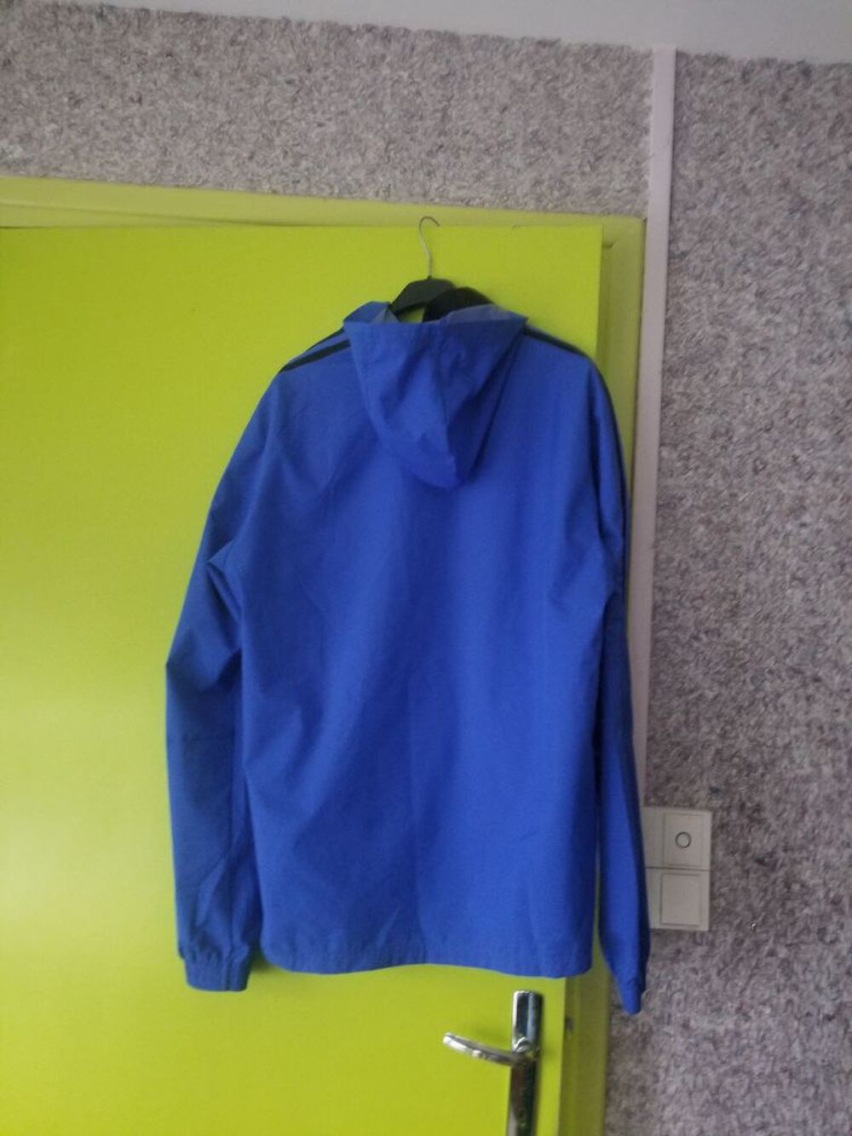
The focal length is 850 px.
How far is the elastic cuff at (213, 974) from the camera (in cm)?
101.0
